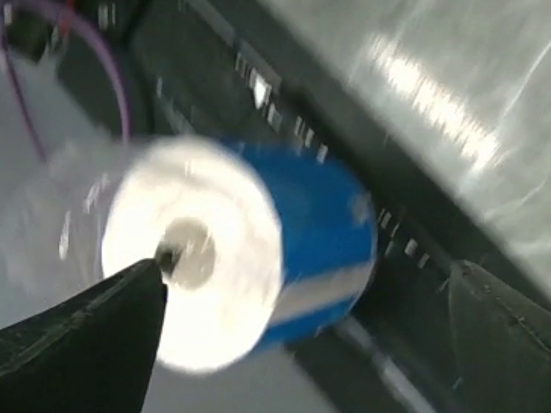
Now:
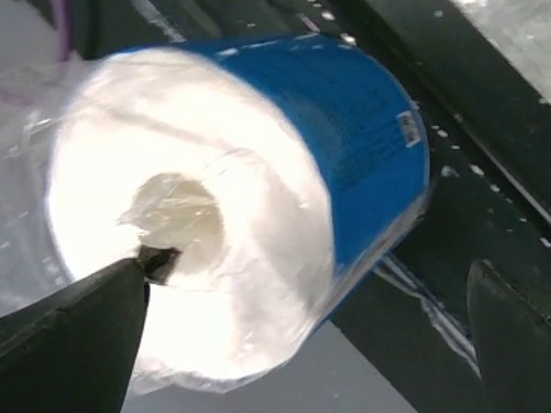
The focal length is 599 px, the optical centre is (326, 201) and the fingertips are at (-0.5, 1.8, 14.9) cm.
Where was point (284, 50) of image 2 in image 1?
[272, 152]
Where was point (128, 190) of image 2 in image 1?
[157, 231]
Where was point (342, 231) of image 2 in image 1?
[293, 255]
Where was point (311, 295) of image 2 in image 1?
[268, 294]
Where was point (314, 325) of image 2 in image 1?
[271, 319]
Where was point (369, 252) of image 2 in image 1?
[320, 282]
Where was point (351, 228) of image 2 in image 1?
[300, 255]
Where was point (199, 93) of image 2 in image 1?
[213, 167]
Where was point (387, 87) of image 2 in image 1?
[345, 179]
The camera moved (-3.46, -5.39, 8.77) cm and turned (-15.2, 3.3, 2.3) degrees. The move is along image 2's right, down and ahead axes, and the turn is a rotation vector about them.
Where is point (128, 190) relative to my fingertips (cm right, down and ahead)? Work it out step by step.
Match in image 1: (157, 231)
Lens distortion: small
With the camera's turn undone = (157, 231) rotated by (15.2, -3.3, -2.3) degrees = (113, 77)
Disparity in y = 77 - 190 = -113 px
Pixels from centre = 77 - 201 = -124 px
Depth = (focal length * move down - pixels from centre * move ahead) / disparity = (599 * (-5.39) - (-124) * 8.77) / (-113) = (-3228.61 - (-1087.48)) / (-113) = -2141.13 / (-113) = 18.9 cm
Right of the camera = (x - centre x) * depth / focal length = (128 - 326) * 18.9 / 599 = -6.2 cm
Down from the camera = (y - centre y) * depth / focal length = (190 - 201) * 18.9 / 599 = -0.3 cm
Offset = (right, down, depth) - fingertips = (-6.2, -0.3, 18.9) - (-0.5, 1.8, 14.9) = (-5.7, -2.1, 4.0) cm
Is that point where the fingertips would close? no
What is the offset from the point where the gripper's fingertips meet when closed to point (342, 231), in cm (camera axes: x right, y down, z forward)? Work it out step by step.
Match in image 1: (293, 255)
Lens distortion: small
With the camera's turn undone = (293, 255) rotated by (15.2, -3.3, -2.3) degrees = (256, 97)
Disparity in y = 97 - 231 = -134 px
Pixels from centre = 97 - 201 = -104 px
Depth = (focal length * move down - pixels from centre * move ahead) / disparity = (599 * (-5.39) - (-104) * 8.77) / (-134) = (-3228.61 - (-912.08)) / (-134) = -2316.53 / (-134) = 17.3 cm
Right of the camera = (x - centre x) * depth / focal length = (342 - 326) * 17.3 / 599 = 0.5 cm
Down from the camera = (y - centre y) * depth / focal length = (231 - 201) * 17.3 / 599 = 0.9 cm
Offset = (right, down, depth) - fingertips = (0.5, 0.9, 17.3) - (-0.5, 1.8, 14.9) = (1.0, -0.9, 2.4) cm
Is that point where the fingertips would close? no
